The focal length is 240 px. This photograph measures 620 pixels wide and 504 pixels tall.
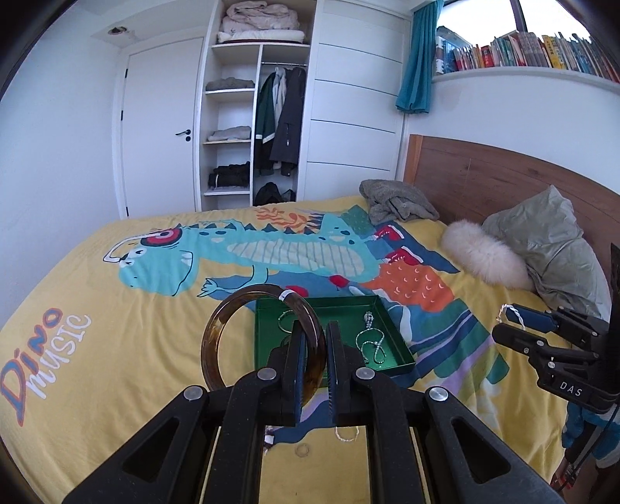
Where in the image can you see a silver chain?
[368,341]

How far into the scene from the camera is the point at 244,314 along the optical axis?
520 millimetres

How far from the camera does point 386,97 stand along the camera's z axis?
134.8cm

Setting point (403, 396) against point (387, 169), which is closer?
point (403, 396)

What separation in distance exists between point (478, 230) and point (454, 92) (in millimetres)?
982

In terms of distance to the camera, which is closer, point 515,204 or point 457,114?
point 515,204

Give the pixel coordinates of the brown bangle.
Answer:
(217, 330)

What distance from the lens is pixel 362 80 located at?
1265 mm

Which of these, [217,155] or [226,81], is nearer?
[226,81]

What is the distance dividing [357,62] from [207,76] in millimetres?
1040

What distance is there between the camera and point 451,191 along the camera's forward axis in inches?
41.23

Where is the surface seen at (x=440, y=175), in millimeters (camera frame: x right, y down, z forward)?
(689, -486, 1120)

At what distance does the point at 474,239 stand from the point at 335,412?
705mm

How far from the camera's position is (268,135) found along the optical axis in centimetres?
147.3

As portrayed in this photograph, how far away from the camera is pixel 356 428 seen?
1.037 ft

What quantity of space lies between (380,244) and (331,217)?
13.76 inches

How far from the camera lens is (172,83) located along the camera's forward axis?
139.1 centimetres

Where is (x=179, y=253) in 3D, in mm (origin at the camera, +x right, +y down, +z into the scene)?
(-468, -36, 727)

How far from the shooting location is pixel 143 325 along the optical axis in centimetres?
43.4
